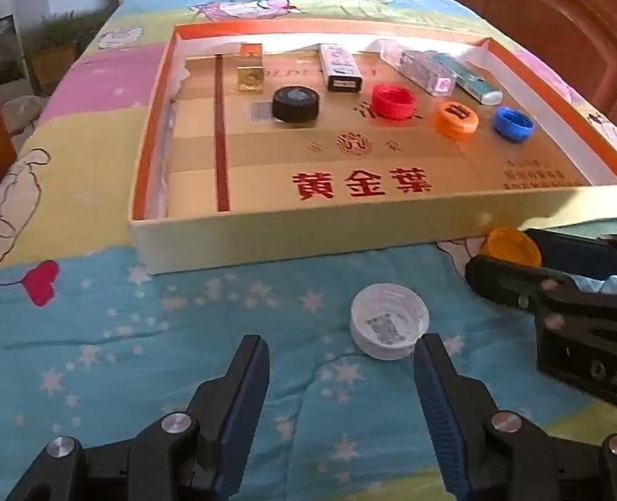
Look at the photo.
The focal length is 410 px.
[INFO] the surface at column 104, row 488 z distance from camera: 0.067 meters
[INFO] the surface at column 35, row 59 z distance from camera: 1.354 meters
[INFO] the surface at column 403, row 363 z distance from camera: 0.152 meters
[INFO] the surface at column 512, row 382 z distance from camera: 0.147 meters
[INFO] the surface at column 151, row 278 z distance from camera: 0.167 meters
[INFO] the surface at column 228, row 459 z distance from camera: 0.076 meters
